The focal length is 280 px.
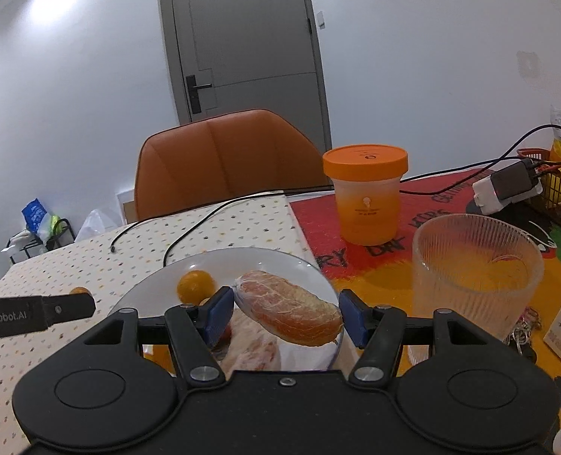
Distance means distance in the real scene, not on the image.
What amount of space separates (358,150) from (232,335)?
0.828ft

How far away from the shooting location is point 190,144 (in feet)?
2.080

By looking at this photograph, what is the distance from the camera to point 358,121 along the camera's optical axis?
124.2 cm

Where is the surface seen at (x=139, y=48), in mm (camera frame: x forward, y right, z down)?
(1249, -836, -1047)

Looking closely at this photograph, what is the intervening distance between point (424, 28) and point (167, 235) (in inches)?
33.92

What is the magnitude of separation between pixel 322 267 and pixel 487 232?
0.607 ft

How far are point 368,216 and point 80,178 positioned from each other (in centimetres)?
186.6

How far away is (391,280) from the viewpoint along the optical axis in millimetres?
268

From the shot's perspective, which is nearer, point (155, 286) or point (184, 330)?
point (184, 330)

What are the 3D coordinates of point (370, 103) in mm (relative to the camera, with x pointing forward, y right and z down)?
(1081, 383, -534)

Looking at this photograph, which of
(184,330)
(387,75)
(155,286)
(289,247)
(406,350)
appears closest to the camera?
(184,330)

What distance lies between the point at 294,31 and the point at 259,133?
1.154 metres

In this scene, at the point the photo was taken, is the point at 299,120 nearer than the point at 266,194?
No

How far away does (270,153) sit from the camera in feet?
2.276

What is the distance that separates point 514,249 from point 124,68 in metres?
1.844

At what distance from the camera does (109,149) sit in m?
1.463

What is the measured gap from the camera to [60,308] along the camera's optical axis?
0.114 metres

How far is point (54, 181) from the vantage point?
144.1 cm

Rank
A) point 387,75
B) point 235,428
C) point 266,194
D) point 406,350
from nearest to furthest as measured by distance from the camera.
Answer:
1. point 235,428
2. point 406,350
3. point 266,194
4. point 387,75

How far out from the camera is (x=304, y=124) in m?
1.626

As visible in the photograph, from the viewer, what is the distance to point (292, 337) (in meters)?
0.113

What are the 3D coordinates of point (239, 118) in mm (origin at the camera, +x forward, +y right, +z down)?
(691, -109, -283)
